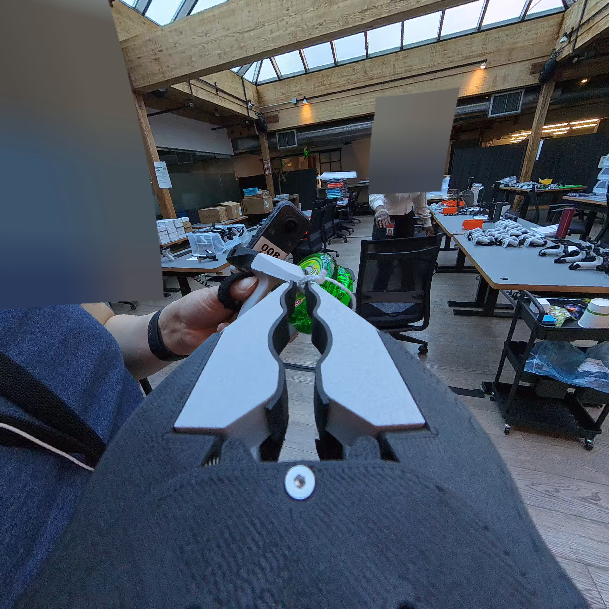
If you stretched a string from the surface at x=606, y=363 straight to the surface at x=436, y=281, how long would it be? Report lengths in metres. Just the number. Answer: 2.31
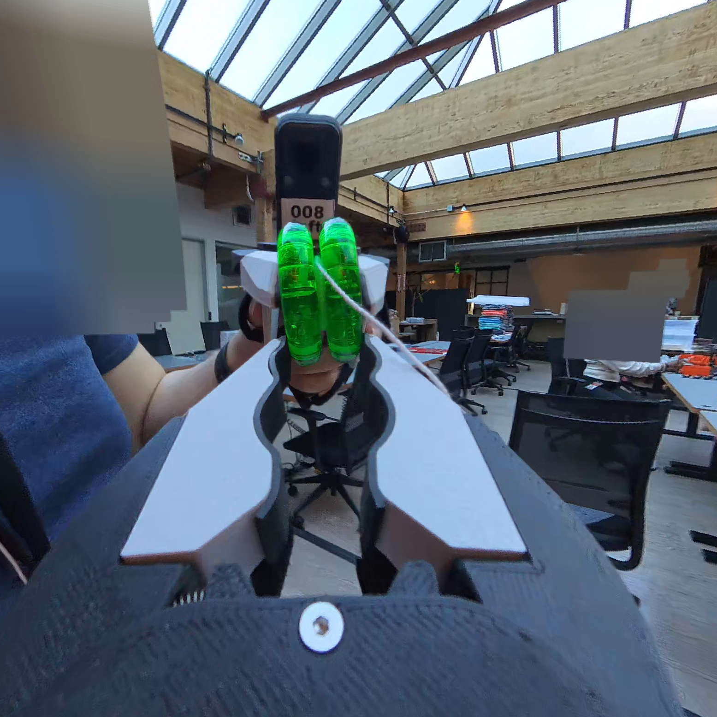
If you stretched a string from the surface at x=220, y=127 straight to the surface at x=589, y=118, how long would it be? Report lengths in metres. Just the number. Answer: 4.02
